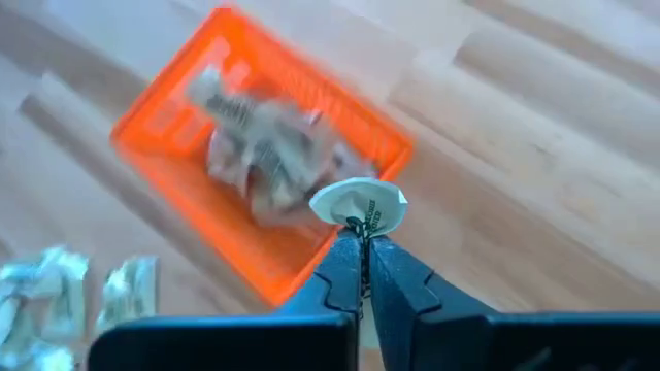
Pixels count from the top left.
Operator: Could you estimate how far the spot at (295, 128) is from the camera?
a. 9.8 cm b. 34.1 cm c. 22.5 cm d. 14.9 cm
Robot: c
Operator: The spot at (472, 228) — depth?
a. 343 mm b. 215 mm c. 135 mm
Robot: b
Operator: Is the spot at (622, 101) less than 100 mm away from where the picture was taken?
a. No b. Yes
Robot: a
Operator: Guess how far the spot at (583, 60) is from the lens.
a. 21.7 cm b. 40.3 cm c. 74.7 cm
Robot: a
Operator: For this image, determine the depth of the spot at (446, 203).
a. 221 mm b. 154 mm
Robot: a
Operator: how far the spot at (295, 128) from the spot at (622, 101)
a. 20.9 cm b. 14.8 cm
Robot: a
